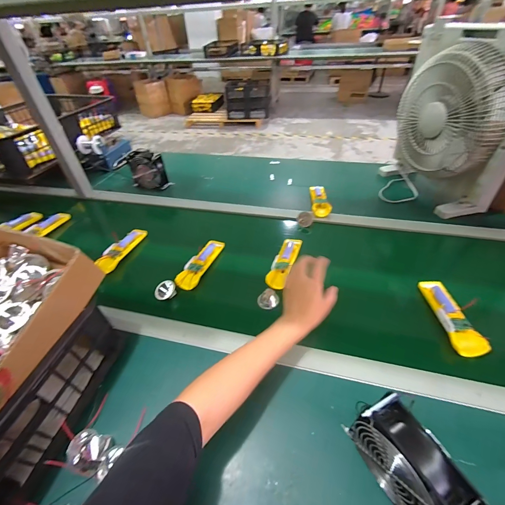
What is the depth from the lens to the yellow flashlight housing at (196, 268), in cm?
66.1
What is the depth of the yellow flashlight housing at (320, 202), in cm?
82.2
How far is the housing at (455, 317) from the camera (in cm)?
52.6
